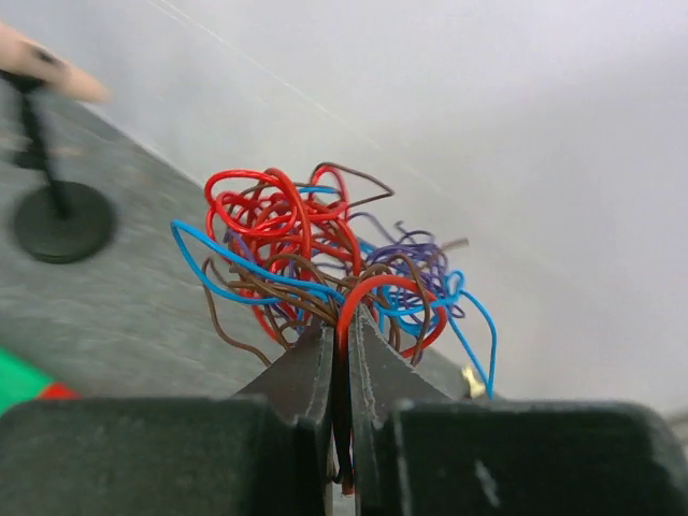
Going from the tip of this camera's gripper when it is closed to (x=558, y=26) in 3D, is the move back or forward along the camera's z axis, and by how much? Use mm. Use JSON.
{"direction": "forward", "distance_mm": 179}

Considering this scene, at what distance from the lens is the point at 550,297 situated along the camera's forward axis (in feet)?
1.621

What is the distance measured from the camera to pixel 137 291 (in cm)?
55.9

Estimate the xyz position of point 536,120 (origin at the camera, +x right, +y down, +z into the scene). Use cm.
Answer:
(15.9, -11.3, 38.0)

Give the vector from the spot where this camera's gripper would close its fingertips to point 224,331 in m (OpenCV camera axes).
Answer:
(-0.146, 0.072, 0.419)

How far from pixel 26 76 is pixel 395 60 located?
319 mm

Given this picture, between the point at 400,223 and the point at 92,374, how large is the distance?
374 millimetres

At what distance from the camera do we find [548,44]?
0.339m

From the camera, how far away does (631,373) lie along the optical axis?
509 mm

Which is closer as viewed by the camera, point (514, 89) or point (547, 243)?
point (514, 89)

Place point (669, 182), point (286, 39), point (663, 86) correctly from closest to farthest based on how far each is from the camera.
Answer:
1. point (663, 86)
2. point (669, 182)
3. point (286, 39)

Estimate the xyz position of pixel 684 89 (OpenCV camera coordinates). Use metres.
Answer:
(0.235, -0.116, 0.317)

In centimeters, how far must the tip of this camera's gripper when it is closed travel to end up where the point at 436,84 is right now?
31.4

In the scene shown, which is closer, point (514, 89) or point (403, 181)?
point (514, 89)

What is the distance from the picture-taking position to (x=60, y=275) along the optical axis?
1.769 ft

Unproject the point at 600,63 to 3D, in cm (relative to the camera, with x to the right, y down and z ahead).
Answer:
(18.5, -14.0, 33.1)

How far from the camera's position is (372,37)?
1.320 feet

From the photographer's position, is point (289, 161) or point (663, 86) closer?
point (663, 86)

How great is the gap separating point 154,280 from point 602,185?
49.6 cm

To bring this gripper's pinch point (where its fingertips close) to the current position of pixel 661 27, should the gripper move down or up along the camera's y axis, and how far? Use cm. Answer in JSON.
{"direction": "up", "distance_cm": 16.9}

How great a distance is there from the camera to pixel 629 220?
1.301 feet

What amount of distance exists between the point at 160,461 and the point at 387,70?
430 mm

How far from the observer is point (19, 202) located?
555 millimetres

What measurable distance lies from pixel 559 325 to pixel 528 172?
0.646 feet

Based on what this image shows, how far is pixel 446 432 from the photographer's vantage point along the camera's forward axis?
3.2 cm

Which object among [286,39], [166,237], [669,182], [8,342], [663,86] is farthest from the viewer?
[166,237]

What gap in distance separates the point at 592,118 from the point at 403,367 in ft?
1.138
